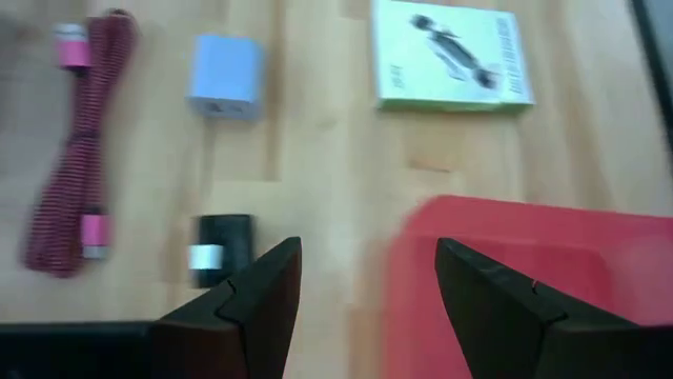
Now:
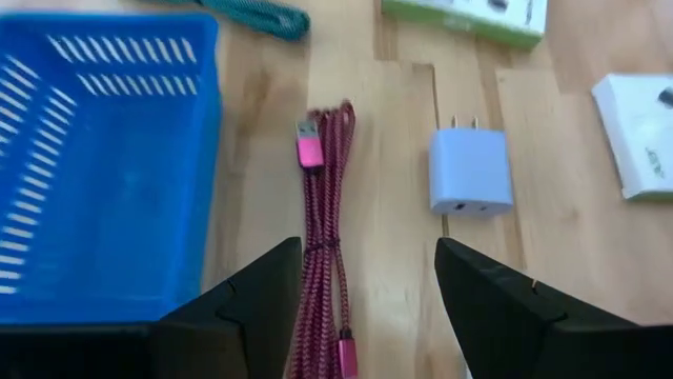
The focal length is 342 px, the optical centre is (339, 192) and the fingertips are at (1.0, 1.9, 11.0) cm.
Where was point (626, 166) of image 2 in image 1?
[377, 79]
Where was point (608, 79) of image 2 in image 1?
[377, 2]
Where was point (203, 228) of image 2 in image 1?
out of view
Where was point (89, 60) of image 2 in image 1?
out of view
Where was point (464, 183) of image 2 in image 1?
[212, 83]
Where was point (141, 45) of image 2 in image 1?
out of view
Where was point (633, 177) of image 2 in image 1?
[377, 87]
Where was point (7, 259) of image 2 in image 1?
out of view
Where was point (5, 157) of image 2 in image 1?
out of view
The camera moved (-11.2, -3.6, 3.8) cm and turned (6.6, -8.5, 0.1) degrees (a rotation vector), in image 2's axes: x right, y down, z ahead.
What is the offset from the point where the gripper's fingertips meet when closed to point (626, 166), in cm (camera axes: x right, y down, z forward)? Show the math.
Match in image 1: (377, 79)
Lens distortion: small
Corrected for the turn = (377, 79) rotated by (-6.6, 8.5, -0.1) degrees = (427, 119)
Parallax in x = 427 - 626 = -199 px
Pixels from centre = 427 - 339 = 88 px
Depth = (focal length * move right - pixels from centre * move ahead) / parallax = (342 * (-11.2) - 88 * 3.8) / (-199) = (-3830.4 - 334.4) / (-199) = -4164.8 / (-199) = 20.9 cm
Right of the camera ~ 17.8 cm
Down from the camera ~ -1.6 cm
Offset = (right, down, depth) - fingertips = (17.8, -1.6, 20.9) - (1.0, 1.9, 11.0) = (16.8, -3.5, 9.9) cm
Between the fingers? no
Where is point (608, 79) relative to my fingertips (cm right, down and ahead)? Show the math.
Match in image 1: (377, 2)
Lens distortion: small
Corrected for the turn = (377, 2) rotated by (-6.6, 8.5, -0.1) degrees = (426, 46)
Parallax in x = 426 - 608 = -182 px
Pixels from centre = 426 - 339 = 87 px
Depth = (focal length * move right - pixels from centre * move ahead) / parallax = (342 * (-11.2) - 87 * 3.8) / (-182) = (-3830.4 - 330.6) / (-182) = -4161 / (-182) = 22.9 cm
Right of the camera ~ 18.3 cm
Down from the camera ~ -7.7 cm
Offset = (right, down, depth) - fingertips = (18.3, -7.7, 22.9) - (1.0, 1.9, 11.0) = (17.3, -9.6, 11.9) cm
Between the fingers? no
